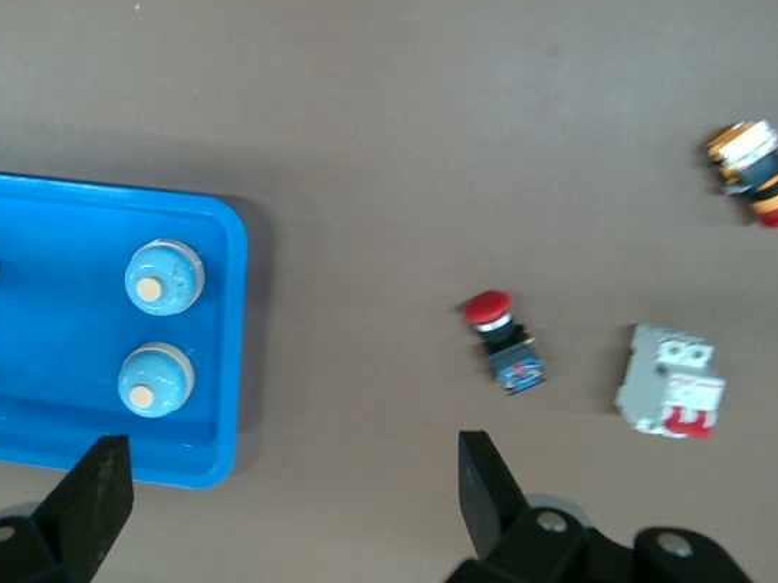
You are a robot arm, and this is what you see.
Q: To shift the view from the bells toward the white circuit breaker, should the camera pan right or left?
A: right
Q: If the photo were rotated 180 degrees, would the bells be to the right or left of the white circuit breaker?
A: right
